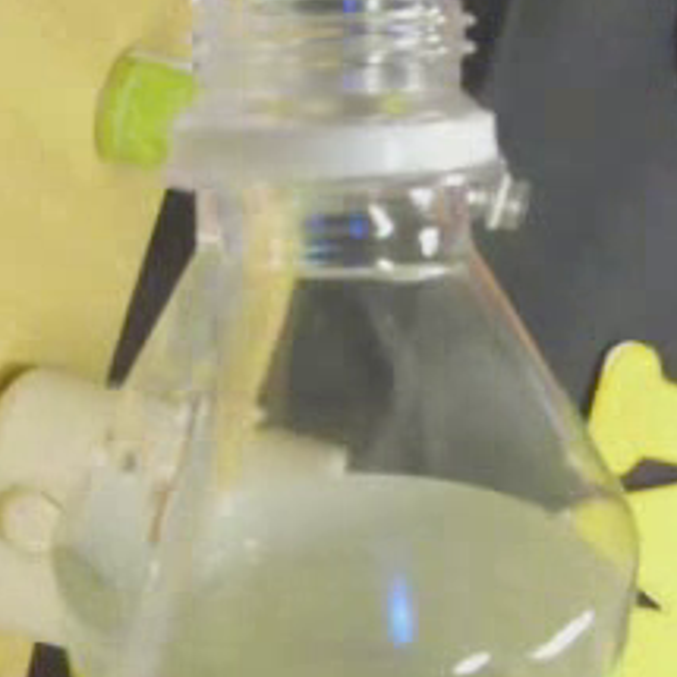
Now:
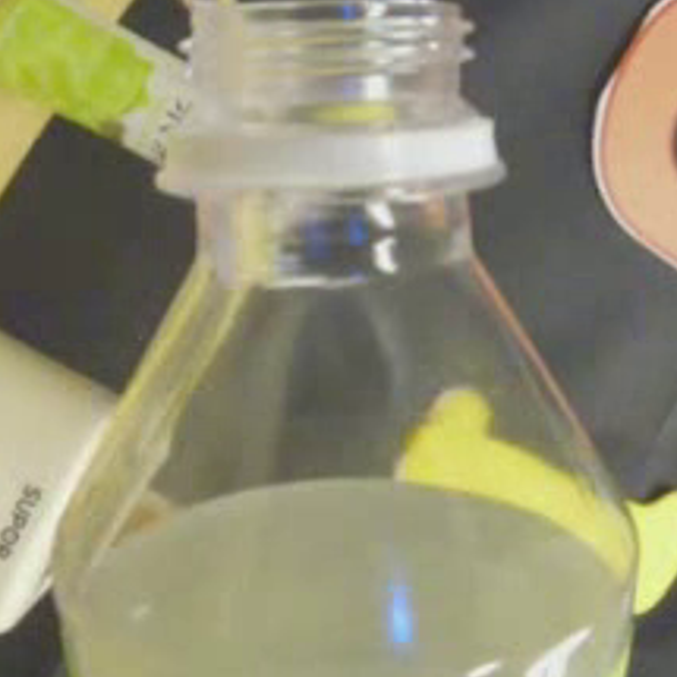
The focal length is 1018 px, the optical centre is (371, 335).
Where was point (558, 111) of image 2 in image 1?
[646, 57]
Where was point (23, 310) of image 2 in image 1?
hidden
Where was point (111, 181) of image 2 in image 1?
hidden
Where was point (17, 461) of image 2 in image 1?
hidden
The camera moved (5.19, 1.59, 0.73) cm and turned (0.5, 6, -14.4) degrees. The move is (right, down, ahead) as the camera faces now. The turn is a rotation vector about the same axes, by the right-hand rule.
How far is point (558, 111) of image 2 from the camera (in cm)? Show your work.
Same point in image 1: (646, 57)
Lens distortion: too large to triangulate
Depth: about 73.8 cm
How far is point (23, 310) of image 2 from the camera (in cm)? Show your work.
Same point in image 1: hidden, so can't triangulate
Depth: about 68.6 cm
